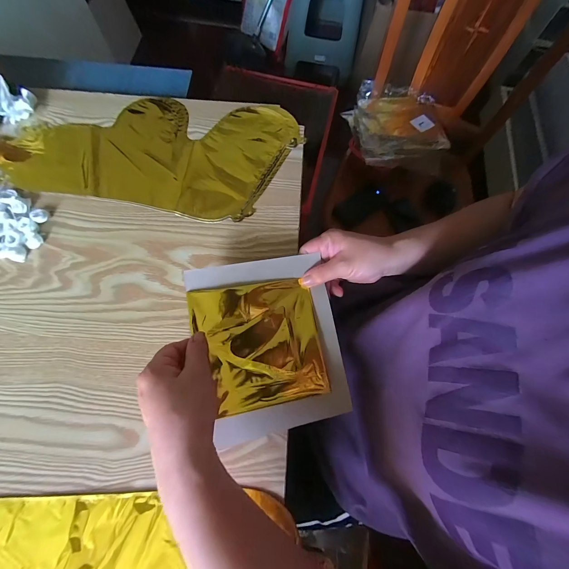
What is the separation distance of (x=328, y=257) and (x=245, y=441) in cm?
22.9

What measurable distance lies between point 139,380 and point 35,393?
0.578ft

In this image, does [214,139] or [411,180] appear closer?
[214,139]

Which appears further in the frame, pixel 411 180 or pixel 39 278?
pixel 411 180

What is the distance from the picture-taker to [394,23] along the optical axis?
69.4 centimetres

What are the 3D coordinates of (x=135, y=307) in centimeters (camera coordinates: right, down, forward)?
(-18.6, 2.9, 34.2)

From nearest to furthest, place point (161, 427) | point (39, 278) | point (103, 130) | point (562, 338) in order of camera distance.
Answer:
point (562, 338)
point (161, 427)
point (39, 278)
point (103, 130)

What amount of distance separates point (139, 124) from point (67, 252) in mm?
229

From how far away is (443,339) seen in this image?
223 millimetres

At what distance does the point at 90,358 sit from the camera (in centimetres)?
32.2

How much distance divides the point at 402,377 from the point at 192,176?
38.1 cm

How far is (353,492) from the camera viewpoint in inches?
14.90

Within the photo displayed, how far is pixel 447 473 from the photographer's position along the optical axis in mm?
183

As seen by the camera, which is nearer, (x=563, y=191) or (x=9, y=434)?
(x=563, y=191)

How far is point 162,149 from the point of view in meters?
0.419

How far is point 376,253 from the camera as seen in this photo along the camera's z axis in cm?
31.2

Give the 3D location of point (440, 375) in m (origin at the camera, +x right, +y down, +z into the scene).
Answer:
(0.124, 0.073, 0.217)

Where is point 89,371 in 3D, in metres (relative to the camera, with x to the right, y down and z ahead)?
(-0.228, 0.102, 0.318)

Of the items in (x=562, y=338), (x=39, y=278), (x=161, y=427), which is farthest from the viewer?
(x=39, y=278)

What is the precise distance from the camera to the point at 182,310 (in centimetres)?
34.1

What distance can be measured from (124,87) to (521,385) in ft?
2.364

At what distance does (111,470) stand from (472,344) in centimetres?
36.5

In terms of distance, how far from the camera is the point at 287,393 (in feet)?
0.977
